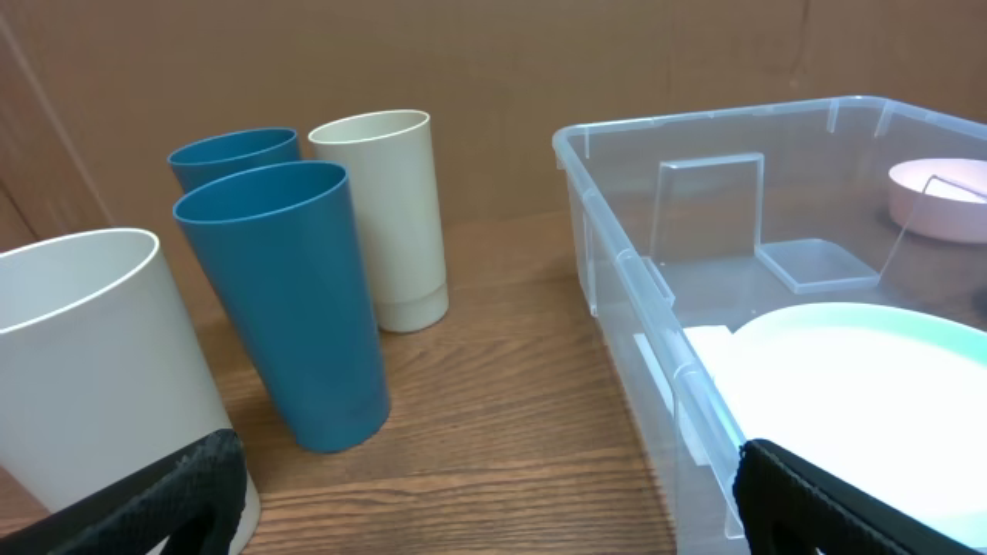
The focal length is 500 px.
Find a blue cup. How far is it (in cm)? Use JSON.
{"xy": [266, 221], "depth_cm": 23.1}
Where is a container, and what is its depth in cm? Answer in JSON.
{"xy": [734, 225], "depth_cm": 46.4}
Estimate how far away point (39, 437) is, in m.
0.183
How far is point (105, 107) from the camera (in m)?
0.536
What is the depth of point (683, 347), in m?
0.169
